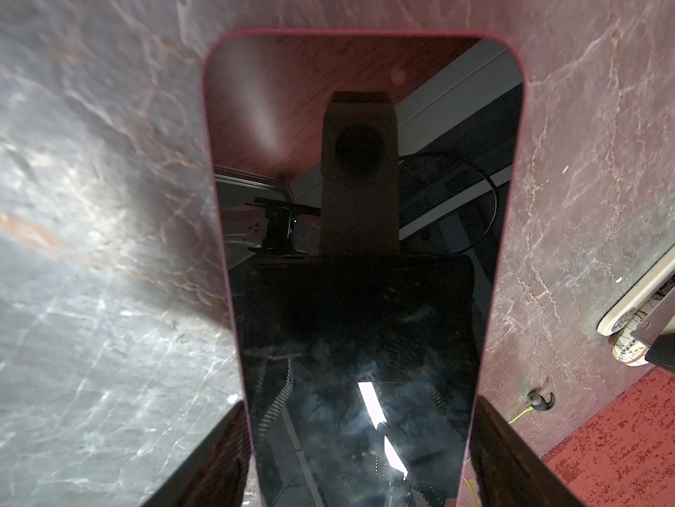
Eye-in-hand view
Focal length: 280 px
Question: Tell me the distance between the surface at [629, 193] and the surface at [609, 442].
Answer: ~0.630 metres

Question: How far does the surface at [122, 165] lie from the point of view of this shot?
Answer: The camera is 0.069 metres from the surface at [122, 165].

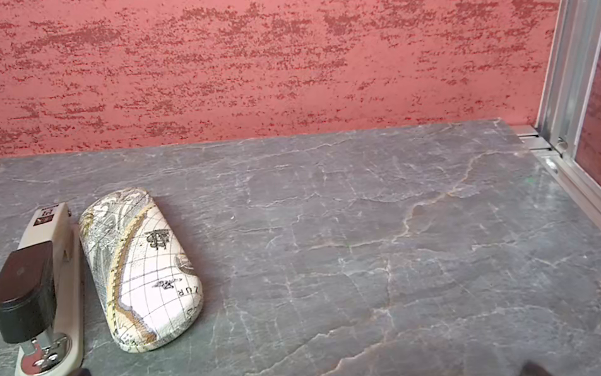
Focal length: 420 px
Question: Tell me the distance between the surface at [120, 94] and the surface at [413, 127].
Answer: ~0.337 metres

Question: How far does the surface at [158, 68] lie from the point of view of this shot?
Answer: The camera is 0.467 metres from the surface at [158, 68].

